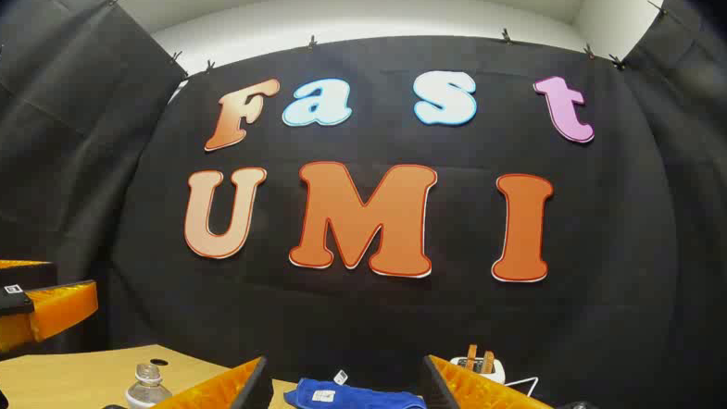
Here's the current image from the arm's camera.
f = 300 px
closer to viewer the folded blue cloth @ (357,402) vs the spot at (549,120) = folded blue cloth @ (357,402)
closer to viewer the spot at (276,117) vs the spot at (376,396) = spot at (376,396)
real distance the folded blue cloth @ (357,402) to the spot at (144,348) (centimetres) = 71
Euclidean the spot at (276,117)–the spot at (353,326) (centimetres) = 79
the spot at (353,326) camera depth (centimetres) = 69
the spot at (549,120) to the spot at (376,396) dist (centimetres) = 100
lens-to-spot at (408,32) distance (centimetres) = 108
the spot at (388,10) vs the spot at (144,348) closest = spot at (144,348)
